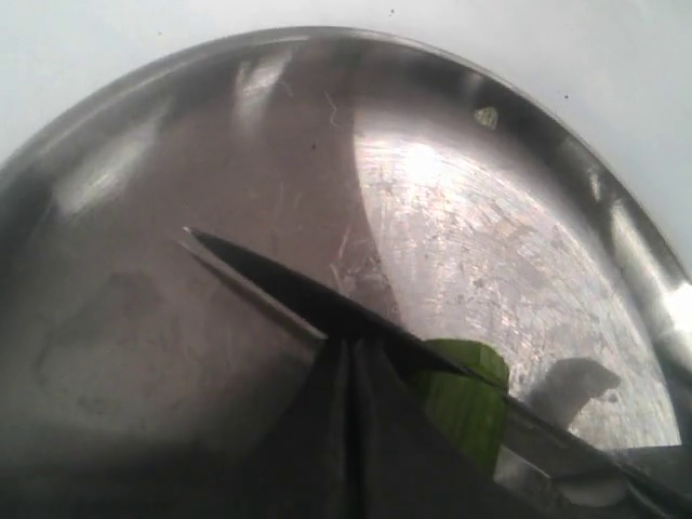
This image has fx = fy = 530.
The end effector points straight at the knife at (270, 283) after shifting 2.0 cm left and 1.3 cm up.
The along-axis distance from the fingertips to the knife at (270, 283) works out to 2.0 cm.
